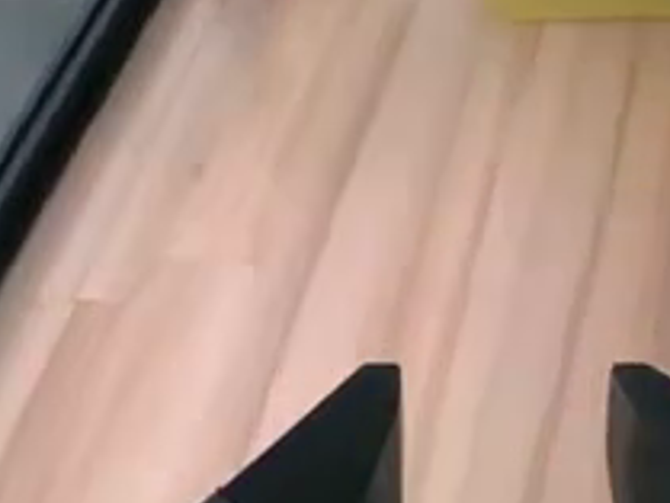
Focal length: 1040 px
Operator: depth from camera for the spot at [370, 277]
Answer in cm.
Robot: 35.0 cm
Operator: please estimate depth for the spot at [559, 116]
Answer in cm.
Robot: 36.2 cm
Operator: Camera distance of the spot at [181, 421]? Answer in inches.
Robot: 13.5 in
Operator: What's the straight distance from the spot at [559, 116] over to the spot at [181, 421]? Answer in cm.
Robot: 16.6 cm
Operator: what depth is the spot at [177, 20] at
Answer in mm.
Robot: 478 mm
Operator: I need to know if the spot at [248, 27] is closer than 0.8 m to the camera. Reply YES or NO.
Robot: YES
